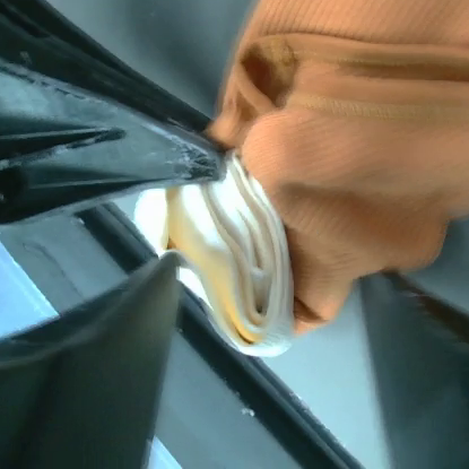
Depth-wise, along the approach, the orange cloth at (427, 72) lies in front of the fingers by 0.9 centimetres.
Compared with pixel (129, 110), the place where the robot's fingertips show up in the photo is lower.
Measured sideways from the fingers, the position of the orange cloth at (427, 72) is 3.8 centimetres to the right.
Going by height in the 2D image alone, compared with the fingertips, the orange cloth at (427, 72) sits higher.
